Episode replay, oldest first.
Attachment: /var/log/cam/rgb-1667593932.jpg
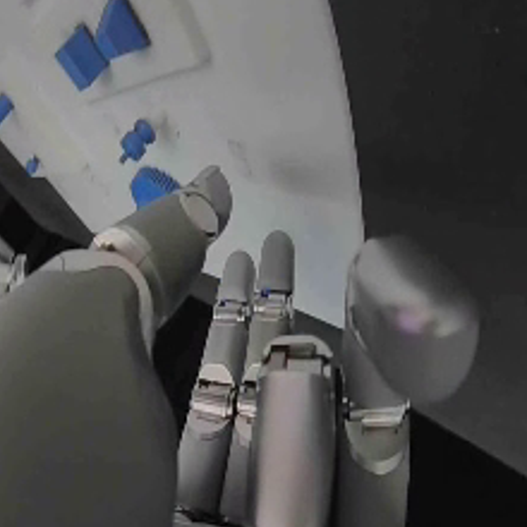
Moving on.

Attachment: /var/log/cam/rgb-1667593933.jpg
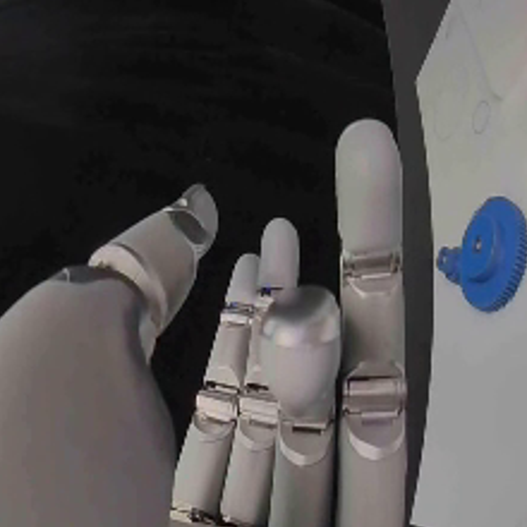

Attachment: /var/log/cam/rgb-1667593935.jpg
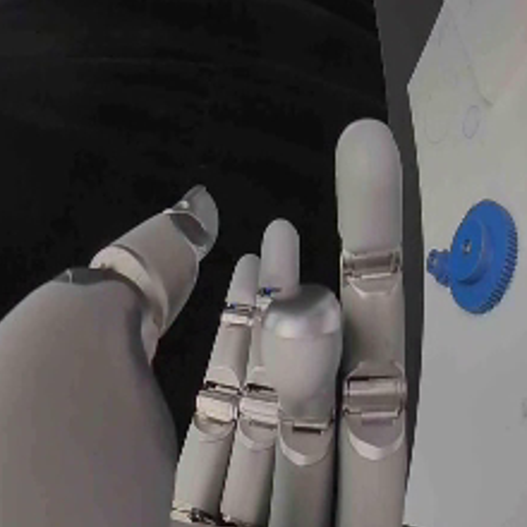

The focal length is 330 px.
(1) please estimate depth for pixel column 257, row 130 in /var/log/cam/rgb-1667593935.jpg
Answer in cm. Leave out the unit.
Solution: 65.6
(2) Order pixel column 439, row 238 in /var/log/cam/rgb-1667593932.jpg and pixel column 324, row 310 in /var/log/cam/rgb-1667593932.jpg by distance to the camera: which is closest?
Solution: pixel column 439, row 238 in /var/log/cam/rgb-1667593932.jpg
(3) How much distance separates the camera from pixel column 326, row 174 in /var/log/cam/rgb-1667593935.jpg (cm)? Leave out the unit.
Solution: 63.3
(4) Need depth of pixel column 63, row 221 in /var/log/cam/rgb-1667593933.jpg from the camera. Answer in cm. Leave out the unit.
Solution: 56.5
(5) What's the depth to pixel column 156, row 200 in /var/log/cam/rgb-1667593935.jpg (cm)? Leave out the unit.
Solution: 59.1
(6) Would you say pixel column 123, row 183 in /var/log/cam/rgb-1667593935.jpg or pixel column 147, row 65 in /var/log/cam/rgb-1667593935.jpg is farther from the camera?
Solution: pixel column 147, row 65 in /var/log/cam/rgb-1667593935.jpg
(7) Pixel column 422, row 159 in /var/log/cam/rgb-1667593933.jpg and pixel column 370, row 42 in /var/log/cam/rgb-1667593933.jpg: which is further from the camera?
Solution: pixel column 370, row 42 in /var/log/cam/rgb-1667593933.jpg
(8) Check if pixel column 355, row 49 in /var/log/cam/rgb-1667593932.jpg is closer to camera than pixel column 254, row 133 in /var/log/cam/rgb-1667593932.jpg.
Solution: yes
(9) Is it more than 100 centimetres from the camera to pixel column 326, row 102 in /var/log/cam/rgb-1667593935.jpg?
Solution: no
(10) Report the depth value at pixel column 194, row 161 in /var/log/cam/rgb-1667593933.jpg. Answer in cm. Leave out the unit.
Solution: 61.8
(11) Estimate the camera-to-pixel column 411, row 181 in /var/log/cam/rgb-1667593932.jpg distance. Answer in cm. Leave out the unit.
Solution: 13.9
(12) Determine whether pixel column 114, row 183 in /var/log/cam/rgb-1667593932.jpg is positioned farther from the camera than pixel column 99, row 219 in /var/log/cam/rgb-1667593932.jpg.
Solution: no
